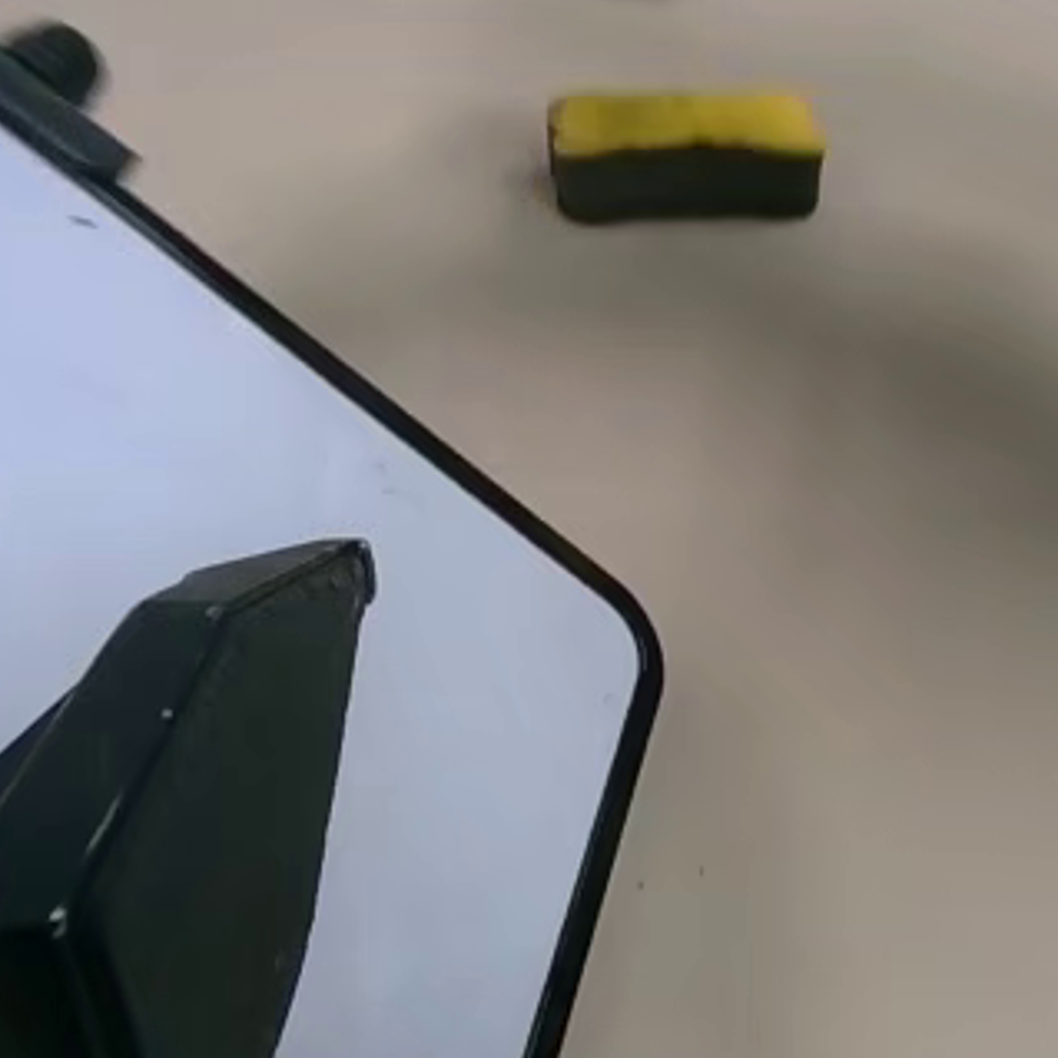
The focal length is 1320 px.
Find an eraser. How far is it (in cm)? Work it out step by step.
Location: (688, 157)
Opposite edges: (548, 157), (824, 157)
Apparent size = 824 - 548 = 276 px
True size ≈ 6.9 cm
Depth = focal length * true size / apparent size = 1320 * 6.9 / 276 = 33.0 cm
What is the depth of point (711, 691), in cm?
21.6
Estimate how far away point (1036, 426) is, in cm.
27.8
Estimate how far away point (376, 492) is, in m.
0.201
